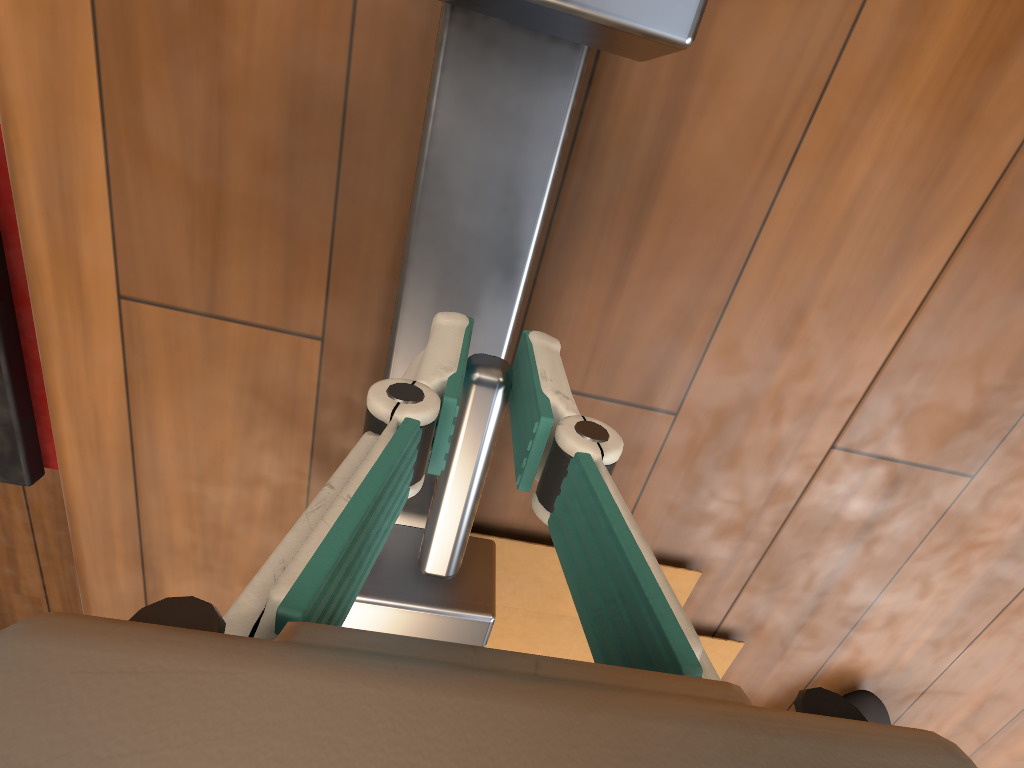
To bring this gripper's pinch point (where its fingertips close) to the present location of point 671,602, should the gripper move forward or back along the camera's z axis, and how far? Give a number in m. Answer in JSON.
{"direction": "back", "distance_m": 0.083}

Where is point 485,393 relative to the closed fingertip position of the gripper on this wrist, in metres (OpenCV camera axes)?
(-0.002, 0.006, 0.005)

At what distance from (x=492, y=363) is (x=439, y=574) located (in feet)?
0.309

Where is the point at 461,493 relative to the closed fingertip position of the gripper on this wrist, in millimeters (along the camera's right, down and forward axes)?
(-12, 43, 25)

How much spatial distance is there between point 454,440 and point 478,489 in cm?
2.4

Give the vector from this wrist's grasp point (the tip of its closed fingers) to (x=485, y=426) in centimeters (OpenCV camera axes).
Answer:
(-0.2, 1.7, 1.1)

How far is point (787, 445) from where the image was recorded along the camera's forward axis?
31.9 cm

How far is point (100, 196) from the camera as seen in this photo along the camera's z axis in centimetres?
24.5

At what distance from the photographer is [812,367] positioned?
29.5cm

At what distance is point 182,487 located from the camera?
32.2 cm

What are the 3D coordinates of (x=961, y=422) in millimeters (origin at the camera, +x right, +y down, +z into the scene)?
(265, 23, 315)

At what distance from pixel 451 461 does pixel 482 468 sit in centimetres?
1.1

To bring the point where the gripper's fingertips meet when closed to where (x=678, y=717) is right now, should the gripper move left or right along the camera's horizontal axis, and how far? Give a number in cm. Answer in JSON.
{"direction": "right", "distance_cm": 2.3}

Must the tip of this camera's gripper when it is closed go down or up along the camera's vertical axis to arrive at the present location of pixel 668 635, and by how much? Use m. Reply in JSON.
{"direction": "down", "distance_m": 0.041}

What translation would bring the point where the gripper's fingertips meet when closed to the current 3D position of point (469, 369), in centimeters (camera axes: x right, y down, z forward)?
(-0.7, -0.2, 0.5)

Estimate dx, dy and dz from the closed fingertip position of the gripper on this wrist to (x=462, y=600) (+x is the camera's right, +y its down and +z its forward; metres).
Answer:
(-0.015, 0.100, 0.068)

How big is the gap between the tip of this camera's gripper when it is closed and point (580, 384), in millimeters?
132

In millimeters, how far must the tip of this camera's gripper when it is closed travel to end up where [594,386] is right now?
136

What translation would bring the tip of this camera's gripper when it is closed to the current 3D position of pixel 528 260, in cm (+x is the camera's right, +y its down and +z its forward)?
(1.4, -5.0, 5.4)

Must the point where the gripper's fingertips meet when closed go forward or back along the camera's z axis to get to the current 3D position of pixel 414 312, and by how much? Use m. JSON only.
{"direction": "forward", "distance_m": 0.063}
